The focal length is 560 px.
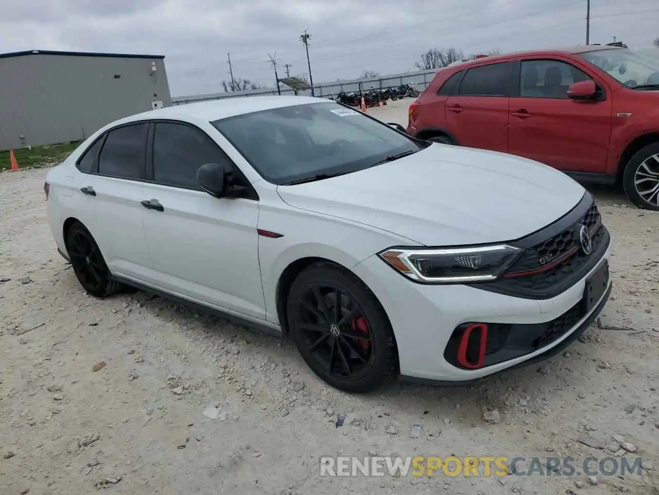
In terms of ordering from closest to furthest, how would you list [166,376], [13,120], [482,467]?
[482,467] < [166,376] < [13,120]

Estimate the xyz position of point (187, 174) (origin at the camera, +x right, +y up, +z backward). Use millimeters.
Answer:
(-964, 498, -3773)

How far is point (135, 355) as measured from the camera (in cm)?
400

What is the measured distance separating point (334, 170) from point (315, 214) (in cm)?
54

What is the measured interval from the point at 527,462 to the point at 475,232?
106cm

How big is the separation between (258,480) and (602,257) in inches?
84.4

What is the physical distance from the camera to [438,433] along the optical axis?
278 cm

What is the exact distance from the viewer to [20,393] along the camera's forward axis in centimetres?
368

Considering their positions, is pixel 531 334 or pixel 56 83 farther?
pixel 56 83

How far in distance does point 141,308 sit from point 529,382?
10.6 ft

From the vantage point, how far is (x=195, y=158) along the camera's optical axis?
3.73 meters

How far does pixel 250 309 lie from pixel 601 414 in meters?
2.02

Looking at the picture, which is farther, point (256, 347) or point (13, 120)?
point (13, 120)

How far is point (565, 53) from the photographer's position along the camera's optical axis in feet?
20.2

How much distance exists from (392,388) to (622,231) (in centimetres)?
321

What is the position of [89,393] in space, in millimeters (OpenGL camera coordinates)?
(-1543, -936, -3576)

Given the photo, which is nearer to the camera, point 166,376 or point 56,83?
point 166,376

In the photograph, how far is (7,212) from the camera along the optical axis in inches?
382

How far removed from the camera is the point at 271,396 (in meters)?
3.28

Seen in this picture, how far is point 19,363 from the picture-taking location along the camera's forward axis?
410cm

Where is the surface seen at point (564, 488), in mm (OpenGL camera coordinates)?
(988, -1012, -2340)

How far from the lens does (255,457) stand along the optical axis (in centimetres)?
278

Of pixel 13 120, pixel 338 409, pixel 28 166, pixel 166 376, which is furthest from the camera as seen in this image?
pixel 13 120
